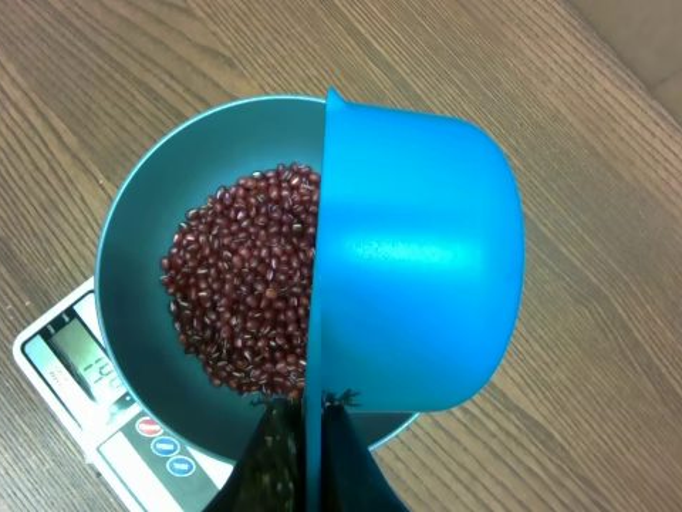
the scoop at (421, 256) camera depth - 10 centimetres
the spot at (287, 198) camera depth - 25 centimetres
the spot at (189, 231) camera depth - 24 centimetres
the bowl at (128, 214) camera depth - 20 centimetres
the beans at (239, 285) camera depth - 24 centimetres
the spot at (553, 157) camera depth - 35 centimetres
